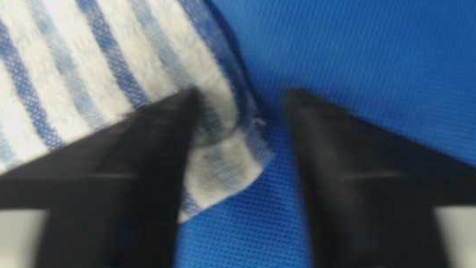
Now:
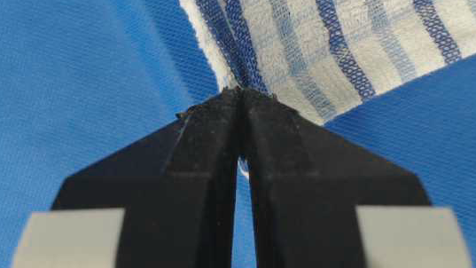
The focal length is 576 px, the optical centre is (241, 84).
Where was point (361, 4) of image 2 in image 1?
out of view
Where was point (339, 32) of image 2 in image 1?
out of view
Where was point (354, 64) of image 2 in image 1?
out of view
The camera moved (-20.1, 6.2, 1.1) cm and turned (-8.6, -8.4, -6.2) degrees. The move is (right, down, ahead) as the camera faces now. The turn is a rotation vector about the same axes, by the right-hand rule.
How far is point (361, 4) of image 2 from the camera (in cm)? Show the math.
In image 1: out of view, so can't triangulate
Estimated depth ≈ 17.7 cm
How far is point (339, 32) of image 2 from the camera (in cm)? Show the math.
In image 1: out of view, so can't triangulate
Estimated depth ≈ 17.8 cm
